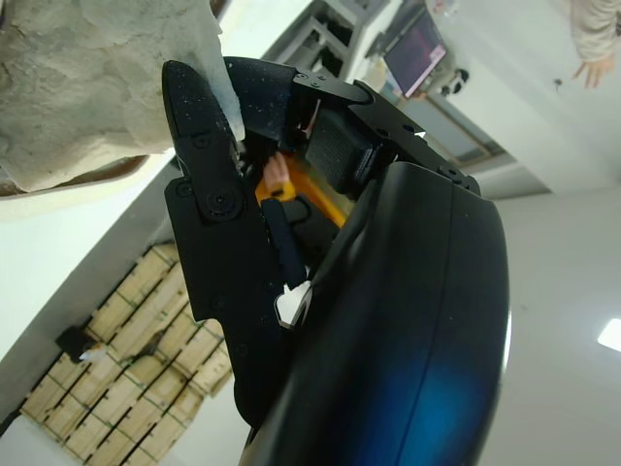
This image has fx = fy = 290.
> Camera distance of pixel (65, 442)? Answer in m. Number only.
2.856
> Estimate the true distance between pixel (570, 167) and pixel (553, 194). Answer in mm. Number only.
577
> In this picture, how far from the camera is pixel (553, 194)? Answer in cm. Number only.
330.2
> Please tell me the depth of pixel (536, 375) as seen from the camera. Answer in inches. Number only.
79.2
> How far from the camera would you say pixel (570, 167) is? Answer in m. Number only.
2.825
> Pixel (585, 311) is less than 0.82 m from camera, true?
no
